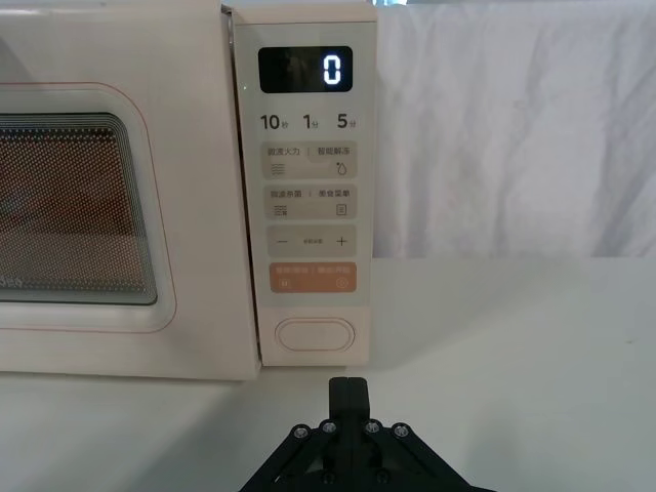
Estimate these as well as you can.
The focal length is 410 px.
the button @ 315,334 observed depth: 290 mm
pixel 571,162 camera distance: 535 mm
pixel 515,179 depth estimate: 549 mm
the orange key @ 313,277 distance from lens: 272 mm
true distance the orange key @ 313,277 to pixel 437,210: 352 mm
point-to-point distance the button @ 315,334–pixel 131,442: 136 mm
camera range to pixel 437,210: 573 mm
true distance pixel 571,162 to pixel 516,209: 91 mm
